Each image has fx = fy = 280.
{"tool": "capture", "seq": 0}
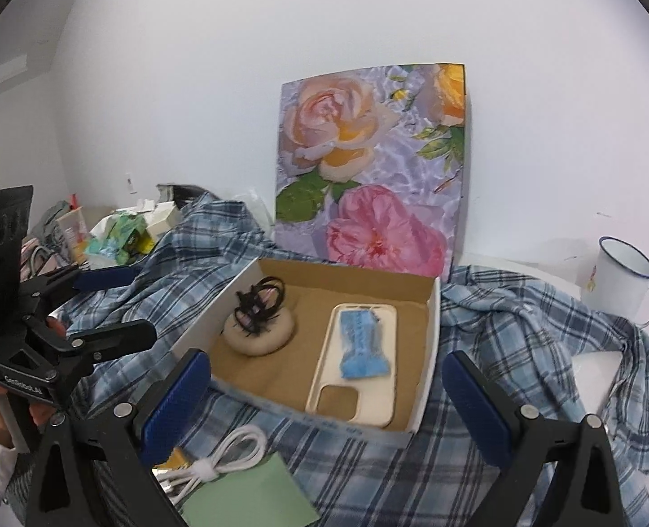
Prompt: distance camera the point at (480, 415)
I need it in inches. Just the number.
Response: 2.7

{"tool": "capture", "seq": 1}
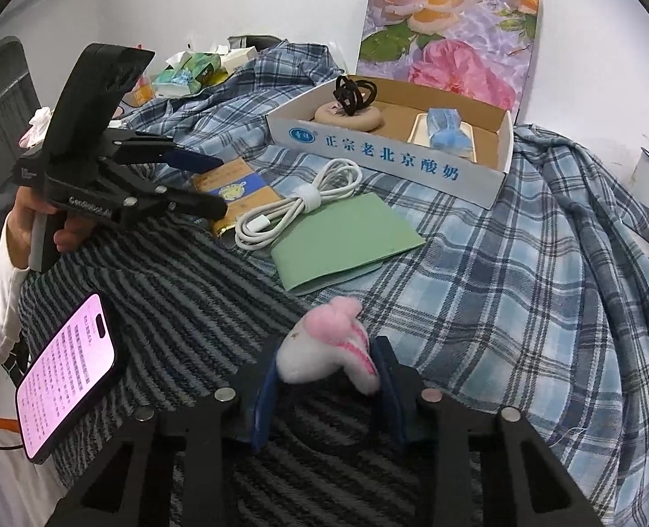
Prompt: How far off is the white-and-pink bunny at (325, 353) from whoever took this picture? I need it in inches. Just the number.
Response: 3.8

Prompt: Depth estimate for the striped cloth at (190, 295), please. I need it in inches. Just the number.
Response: 5.6

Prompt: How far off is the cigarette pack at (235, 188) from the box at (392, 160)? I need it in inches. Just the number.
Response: 5.3

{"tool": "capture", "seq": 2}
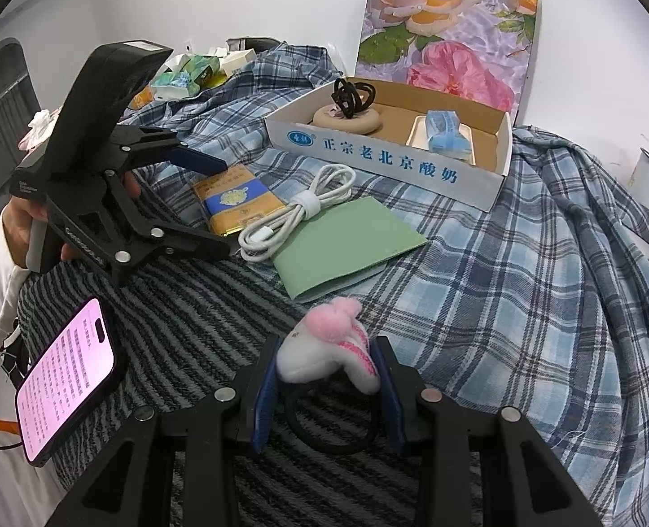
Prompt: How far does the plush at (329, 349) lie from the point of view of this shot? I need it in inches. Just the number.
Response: 3.8

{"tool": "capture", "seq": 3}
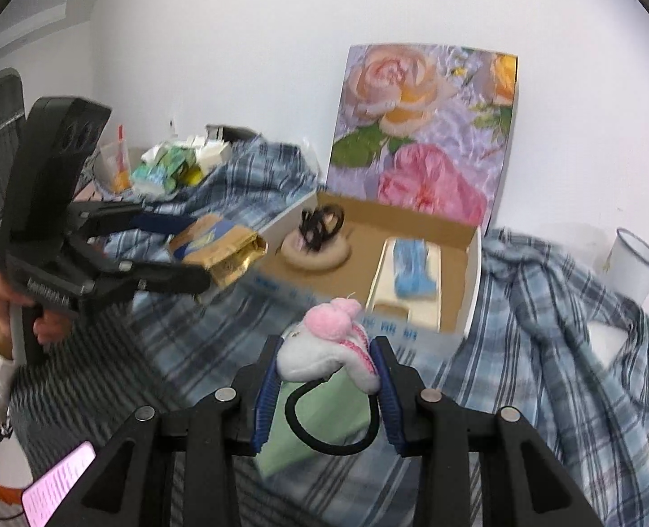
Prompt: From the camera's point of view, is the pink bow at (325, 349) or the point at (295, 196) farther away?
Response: point at (295, 196)

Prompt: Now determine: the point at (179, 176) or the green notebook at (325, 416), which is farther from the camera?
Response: point at (179, 176)

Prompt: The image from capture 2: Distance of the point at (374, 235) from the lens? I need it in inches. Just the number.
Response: 7.2

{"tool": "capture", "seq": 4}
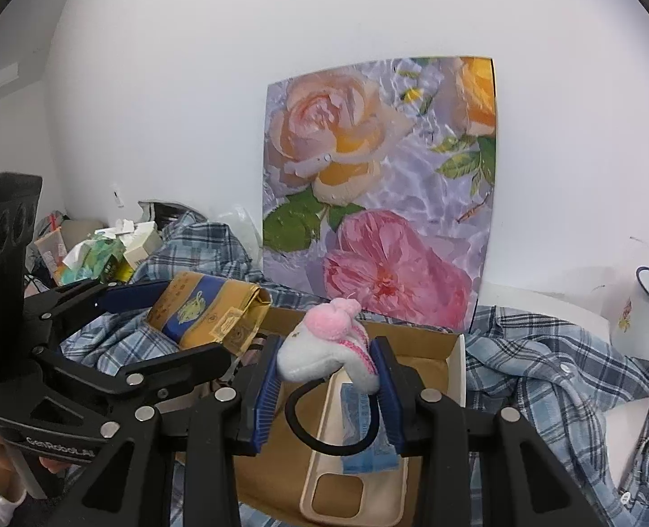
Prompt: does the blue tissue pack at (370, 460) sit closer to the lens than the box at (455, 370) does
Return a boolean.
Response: True

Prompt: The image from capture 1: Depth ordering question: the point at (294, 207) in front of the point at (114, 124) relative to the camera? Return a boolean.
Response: True

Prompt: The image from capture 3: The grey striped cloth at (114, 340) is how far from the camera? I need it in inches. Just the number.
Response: 7.8

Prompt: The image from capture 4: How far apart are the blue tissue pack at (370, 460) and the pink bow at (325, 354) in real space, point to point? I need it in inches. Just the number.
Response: 4.8

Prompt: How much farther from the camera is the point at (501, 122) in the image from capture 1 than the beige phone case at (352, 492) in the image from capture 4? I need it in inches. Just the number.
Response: 4.7

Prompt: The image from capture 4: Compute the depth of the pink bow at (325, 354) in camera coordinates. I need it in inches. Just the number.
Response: 3.7

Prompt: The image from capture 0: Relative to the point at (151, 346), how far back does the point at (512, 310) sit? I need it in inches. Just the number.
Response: 3.3

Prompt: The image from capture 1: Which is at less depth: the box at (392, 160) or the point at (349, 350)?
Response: point at (349, 350)

